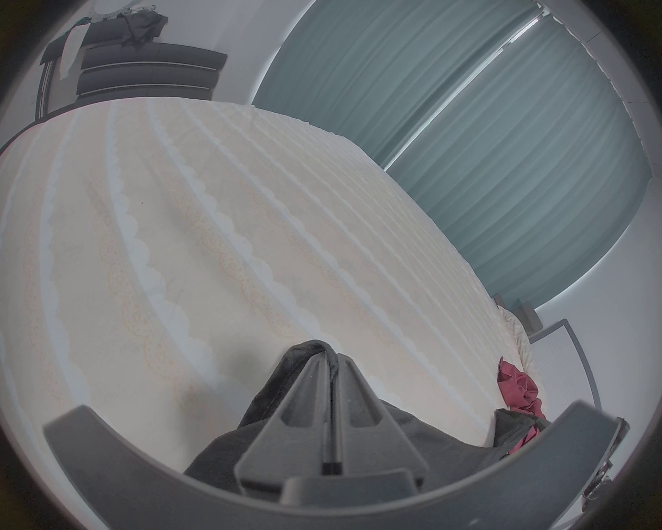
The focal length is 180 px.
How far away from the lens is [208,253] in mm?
124

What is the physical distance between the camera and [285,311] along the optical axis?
0.14 metres

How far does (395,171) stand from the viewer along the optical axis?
47.89 inches

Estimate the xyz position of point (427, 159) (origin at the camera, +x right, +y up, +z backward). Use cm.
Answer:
(69.3, 75.3, -107.1)

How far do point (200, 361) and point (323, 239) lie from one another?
0.18 metres

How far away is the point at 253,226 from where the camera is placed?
0.17 metres

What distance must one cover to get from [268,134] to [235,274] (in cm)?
36.9

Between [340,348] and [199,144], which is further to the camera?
[199,144]

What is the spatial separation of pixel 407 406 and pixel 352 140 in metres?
1.60

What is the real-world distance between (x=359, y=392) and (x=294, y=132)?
2.017 feet

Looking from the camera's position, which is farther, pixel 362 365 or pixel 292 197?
pixel 292 197

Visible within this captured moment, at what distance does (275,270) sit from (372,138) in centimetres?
147.4

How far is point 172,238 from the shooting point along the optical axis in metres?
0.11

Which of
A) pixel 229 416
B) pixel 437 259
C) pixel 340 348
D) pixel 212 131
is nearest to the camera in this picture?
pixel 229 416

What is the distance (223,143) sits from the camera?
223mm

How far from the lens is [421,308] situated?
0.27m

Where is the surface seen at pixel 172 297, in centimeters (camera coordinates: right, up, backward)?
(-10.2, -2.1, -9.2)

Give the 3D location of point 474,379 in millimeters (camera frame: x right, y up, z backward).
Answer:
(279, -221, -250)

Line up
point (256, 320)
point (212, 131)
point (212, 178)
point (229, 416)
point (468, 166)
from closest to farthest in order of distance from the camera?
point (229, 416) < point (256, 320) < point (212, 178) < point (212, 131) < point (468, 166)

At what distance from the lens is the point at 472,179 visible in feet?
3.20

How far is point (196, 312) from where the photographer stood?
0.321 ft

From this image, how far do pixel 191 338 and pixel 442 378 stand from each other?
291 millimetres

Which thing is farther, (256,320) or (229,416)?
(256,320)
